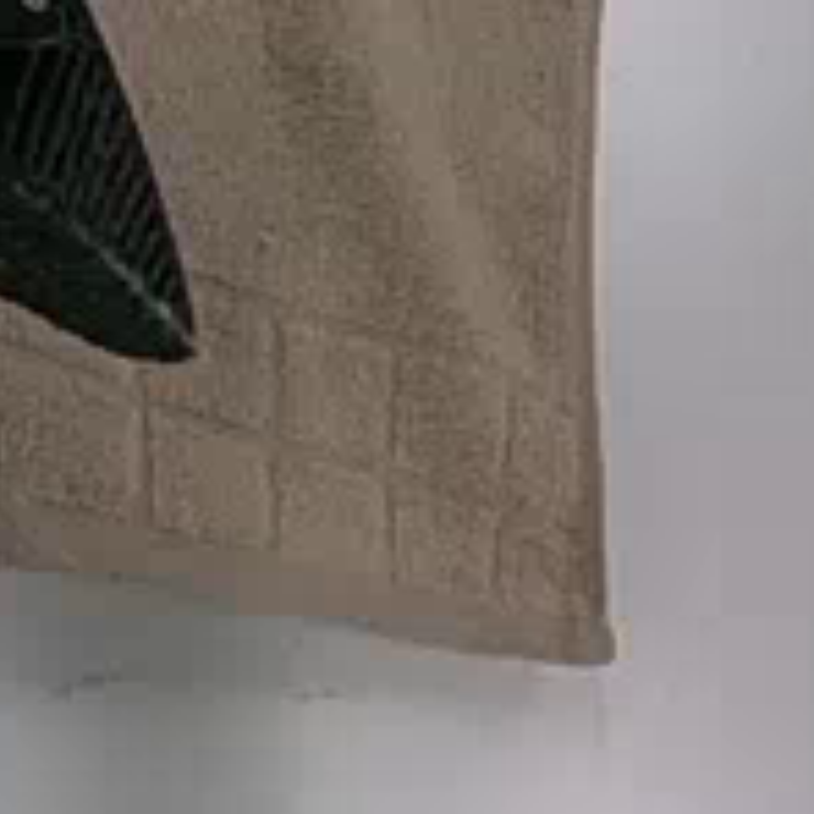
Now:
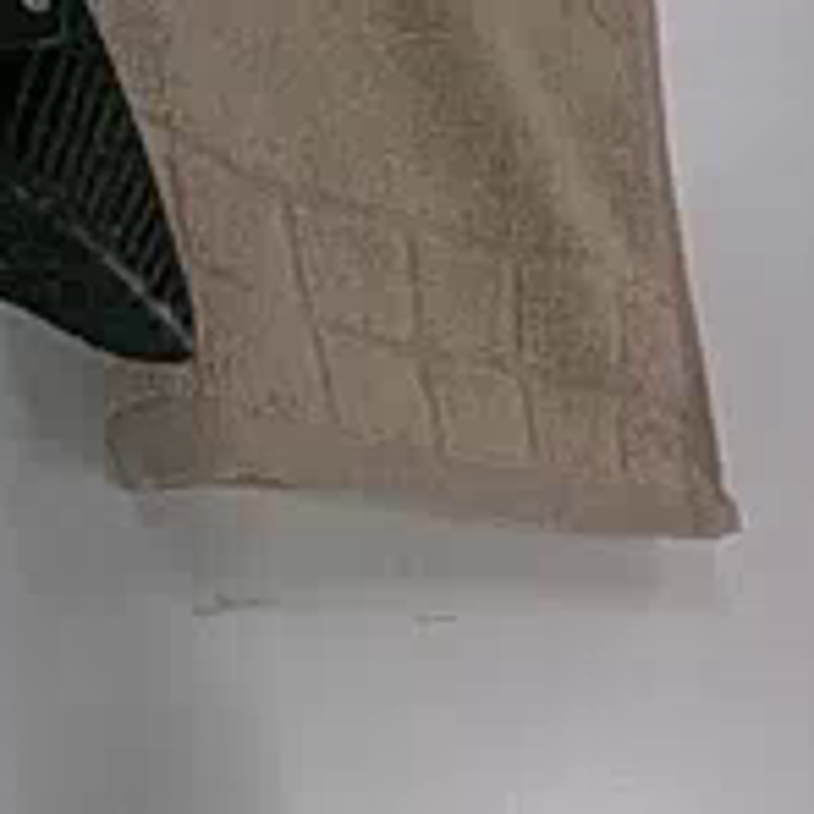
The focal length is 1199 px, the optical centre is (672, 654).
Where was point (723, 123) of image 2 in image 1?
[649, 189]
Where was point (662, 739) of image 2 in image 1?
out of view
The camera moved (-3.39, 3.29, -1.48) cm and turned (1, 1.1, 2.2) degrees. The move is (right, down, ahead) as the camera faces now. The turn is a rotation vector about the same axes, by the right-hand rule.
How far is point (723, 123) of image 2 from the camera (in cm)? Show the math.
Same point in image 1: (649, 189)
Lens distortion: small
With the camera's turn undone = (649, 189) rotated by (-1, -1.1, -2.2) degrees = (609, 214)
Shift in x = 609 − 723 = -114 px
Pixels from centre = 609 − 672 = -63 px
Depth = (focal length × move right − pixels from centre × move ahead) / shift = (1199 × (-3.39) − (-63) × (-1.48)) / (-114) = (-4064.61 − 93.24) / (-114) = -4157.85 / (-114) = 36.5 cm
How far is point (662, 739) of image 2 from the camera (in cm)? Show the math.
Same point in image 1: out of view, so can't triangulate
Depth ≈ 32.6 cm
